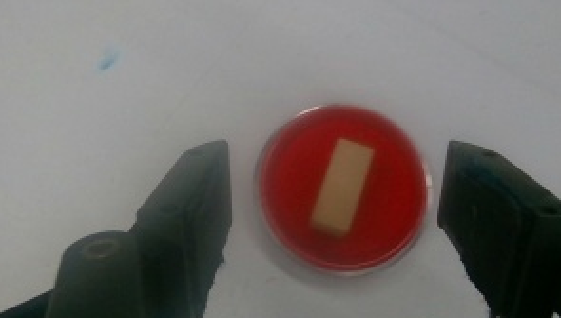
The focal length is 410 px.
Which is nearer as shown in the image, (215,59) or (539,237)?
(539,237)

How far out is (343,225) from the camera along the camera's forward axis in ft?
0.506

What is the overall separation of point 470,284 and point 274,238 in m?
0.092

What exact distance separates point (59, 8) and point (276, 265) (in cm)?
17.9

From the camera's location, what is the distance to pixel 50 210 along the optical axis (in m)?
0.196

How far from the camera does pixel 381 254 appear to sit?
17.4 cm

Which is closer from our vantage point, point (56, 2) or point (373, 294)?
point (373, 294)

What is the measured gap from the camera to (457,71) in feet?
0.708

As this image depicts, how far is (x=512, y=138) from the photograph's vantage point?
205 mm

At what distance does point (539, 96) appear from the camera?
211mm

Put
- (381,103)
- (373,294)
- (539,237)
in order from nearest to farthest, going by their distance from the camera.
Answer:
1. (539,237)
2. (373,294)
3. (381,103)

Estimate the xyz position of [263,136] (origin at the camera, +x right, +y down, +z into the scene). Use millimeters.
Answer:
(-8, -11, 206)

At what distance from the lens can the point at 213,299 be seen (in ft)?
0.602

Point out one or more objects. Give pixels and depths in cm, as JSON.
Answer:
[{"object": "small tan block", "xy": [341, 187], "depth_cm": 15.8}]

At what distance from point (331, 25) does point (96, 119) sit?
131mm

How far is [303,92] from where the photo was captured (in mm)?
213

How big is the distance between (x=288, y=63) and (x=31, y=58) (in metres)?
0.132

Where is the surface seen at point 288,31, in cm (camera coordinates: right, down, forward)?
(0.4, -6.9, 22.3)
